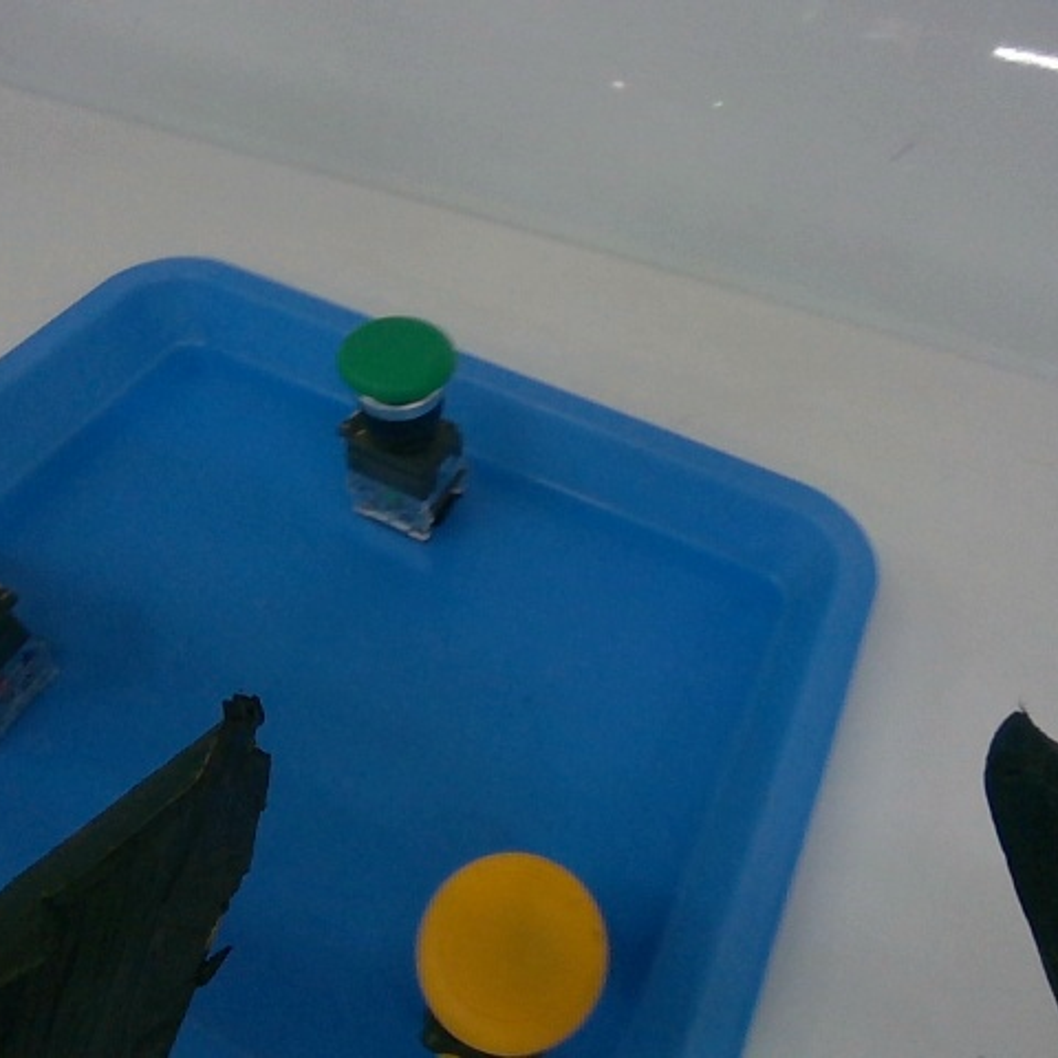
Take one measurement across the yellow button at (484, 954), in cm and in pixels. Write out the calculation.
True span ≈ 3.9 cm
Edge pixels: (415, 954), (609, 954)
Span in pixels = 609 - 415 = 194 px
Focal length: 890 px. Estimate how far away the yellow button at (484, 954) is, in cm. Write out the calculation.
Depth = focal length · true span / span in pixels = 890 · 3.9 / 194 = 17.9 cm
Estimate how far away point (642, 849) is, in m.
0.27
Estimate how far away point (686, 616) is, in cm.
32.0
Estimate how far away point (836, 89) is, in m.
0.40
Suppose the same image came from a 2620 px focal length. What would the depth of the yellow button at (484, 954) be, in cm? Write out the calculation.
Depth = focal length · true span / span in pixels = 2620 · 3.9 / 194 = 52.7 cm
